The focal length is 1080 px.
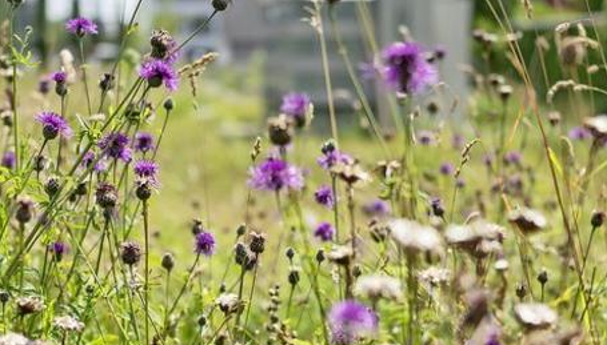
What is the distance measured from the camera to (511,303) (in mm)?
2650

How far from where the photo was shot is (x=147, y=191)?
82.6 inches

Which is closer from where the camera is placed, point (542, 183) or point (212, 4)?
point (212, 4)

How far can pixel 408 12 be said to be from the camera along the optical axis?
39.0ft

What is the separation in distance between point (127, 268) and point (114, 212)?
0.42ft

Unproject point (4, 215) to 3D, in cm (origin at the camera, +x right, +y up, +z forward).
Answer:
(-59, -9, 214)

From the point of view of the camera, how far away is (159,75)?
2.19 metres

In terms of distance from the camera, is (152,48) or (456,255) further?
(456,255)

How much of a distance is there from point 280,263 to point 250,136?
747 centimetres

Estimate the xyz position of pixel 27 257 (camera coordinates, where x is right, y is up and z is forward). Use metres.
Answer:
(-0.67, -0.21, 2.62)

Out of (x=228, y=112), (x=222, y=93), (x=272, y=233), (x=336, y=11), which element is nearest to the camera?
(x=272, y=233)

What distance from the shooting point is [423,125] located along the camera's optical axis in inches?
224

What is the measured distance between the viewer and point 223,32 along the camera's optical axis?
3064 inches

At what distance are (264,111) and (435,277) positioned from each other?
11.4 meters

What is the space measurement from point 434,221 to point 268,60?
35.6ft

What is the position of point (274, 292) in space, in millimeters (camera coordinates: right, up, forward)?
(-60, -244, 2184)

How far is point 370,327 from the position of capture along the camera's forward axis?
143 centimetres

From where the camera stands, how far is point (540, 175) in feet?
16.1

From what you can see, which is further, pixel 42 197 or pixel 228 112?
pixel 228 112

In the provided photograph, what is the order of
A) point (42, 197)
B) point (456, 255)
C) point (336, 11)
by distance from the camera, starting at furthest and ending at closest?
point (336, 11) → point (456, 255) → point (42, 197)

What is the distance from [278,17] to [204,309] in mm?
11551

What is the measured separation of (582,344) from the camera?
2.08 m

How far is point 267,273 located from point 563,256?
1175 mm
